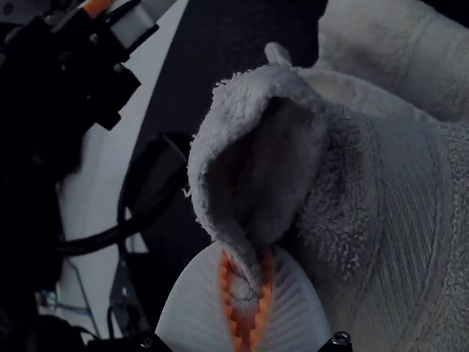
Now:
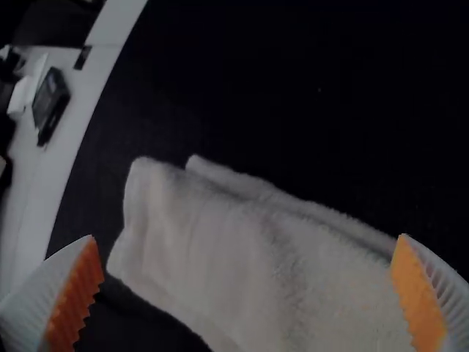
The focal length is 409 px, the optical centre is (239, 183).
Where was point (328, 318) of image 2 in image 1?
out of view
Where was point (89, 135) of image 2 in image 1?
out of view
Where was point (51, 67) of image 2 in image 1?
out of view
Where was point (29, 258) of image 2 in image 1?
[124, 124]
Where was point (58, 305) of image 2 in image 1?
on the gripper
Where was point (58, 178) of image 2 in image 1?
[162, 34]
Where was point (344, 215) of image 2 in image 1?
out of view
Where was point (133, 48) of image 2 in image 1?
out of view
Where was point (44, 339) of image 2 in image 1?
on the gripper
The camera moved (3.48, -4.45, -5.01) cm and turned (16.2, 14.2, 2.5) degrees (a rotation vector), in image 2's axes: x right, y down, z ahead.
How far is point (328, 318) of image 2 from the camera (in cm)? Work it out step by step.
Match in image 1: out of view, so can't triangulate
Estimated depth: about 20.8 cm
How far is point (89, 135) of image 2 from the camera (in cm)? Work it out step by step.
Match in image 1: out of view, so can't triangulate
Estimated depth: about 49.3 cm
